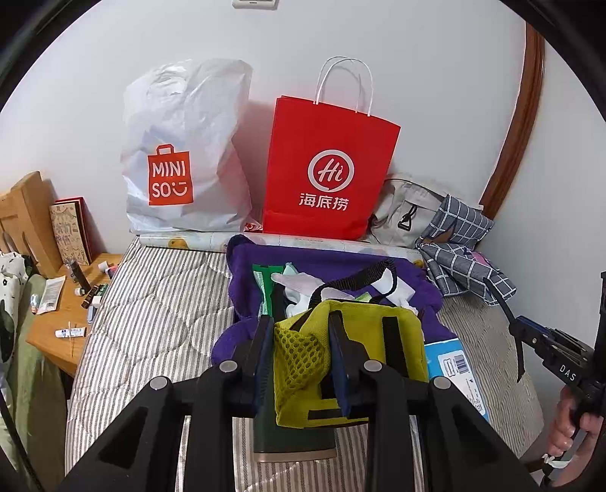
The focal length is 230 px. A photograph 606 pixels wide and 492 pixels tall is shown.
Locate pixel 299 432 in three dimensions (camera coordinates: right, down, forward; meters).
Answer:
(0.000, 0.158, 0.176)

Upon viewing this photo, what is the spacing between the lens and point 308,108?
315mm

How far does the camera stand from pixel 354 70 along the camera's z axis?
0.352 meters

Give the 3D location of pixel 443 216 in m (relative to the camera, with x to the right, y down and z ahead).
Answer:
(0.317, -0.103, 0.436)

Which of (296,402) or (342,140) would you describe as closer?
(296,402)

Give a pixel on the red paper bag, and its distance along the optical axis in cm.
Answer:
[330, 170], 39.5 cm

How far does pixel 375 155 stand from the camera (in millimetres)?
379

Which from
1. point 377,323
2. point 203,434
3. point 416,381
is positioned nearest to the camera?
point 203,434

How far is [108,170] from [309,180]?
51.0 centimetres

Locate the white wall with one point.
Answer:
(417,57)

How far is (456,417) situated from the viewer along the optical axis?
0.161 feet

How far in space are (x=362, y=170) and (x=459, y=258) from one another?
260 millimetres

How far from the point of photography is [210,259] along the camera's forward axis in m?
0.402

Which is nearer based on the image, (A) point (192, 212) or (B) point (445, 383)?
(B) point (445, 383)

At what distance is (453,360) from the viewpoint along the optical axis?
260 mm

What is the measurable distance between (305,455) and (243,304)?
210 mm

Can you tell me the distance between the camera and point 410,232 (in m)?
0.492

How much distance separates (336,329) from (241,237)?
0.307 m

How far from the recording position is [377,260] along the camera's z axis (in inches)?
17.14
